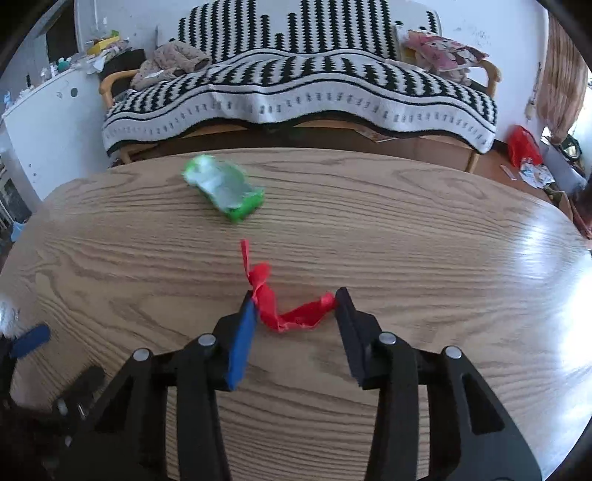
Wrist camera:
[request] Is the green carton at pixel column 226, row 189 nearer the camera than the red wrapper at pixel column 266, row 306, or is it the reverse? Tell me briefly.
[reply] The red wrapper, by the look of it.
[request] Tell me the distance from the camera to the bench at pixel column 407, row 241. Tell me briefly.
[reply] Approximately 15.1 centimetres.
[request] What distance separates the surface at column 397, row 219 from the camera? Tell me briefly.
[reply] Close to 16.4 centimetres.
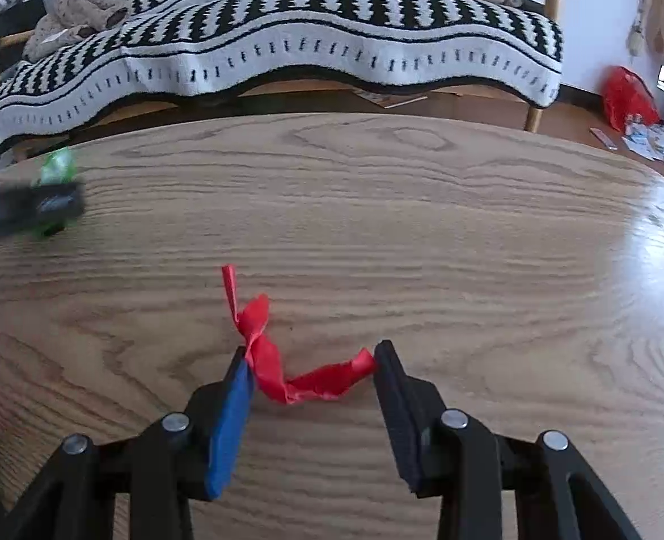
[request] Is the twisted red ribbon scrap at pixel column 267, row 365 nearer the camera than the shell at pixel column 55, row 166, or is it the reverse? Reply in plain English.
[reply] The twisted red ribbon scrap, by the look of it.
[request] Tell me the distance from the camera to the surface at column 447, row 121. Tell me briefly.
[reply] Approximately 24.6 centimetres.
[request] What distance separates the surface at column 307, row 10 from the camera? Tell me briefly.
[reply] Close to 55.8 centimetres.
